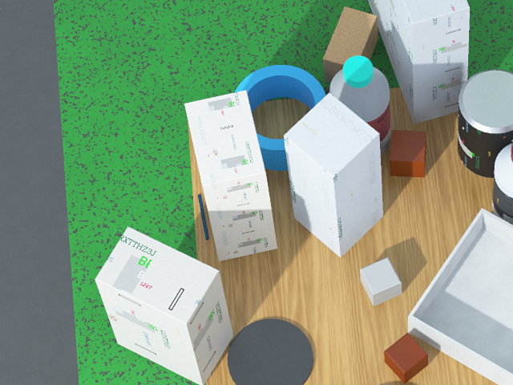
Question: The box seen at (165,305) is how far from the camera? Tell me briefly.
Answer: Maybe 2.00 metres.

Question: How far from the block seen at (408,153) is the point at (119,223)? Tell me briefly.
Answer: Roughly 0.31 metres in a straight line.

Question: Estimate how far from the lens the block seen at (408,153) is. Tell me briefly.
Answer: Maybe 2.19 metres.

Question: If I'm looking through this camera, how far away is the cube seen at (405,358)? Answer in a sentence.
Answer: It's about 2.10 metres away.

Question: Guess how far the point at (461,131) is from the lens. Tell me briefly.
Answer: Roughly 2.17 metres.

Question: Check whether the distance from the camera to the point at (102,186) is below 1 metre. Write 1 for yes and 0 for no.
Answer: 0

